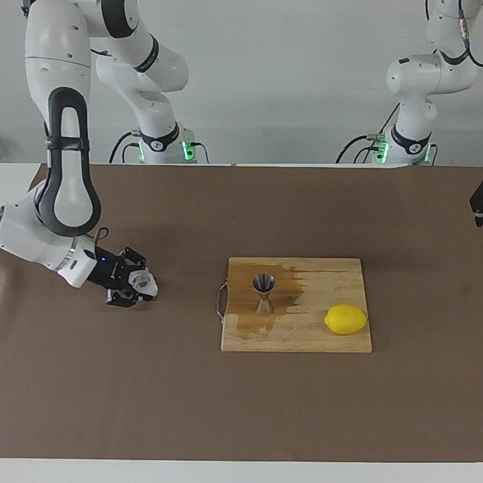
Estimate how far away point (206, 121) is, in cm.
187.8
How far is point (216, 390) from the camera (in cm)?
85.3
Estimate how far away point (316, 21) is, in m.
1.526
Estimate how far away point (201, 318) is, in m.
0.948
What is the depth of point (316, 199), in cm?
117.0
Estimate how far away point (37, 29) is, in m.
0.708
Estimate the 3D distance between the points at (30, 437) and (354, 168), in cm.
103.3
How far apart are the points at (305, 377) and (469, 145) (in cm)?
164.2
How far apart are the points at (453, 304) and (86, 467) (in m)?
0.845
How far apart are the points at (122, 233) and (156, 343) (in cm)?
34.0
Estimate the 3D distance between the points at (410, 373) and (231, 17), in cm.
134.3
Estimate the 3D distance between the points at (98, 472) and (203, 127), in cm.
149.3
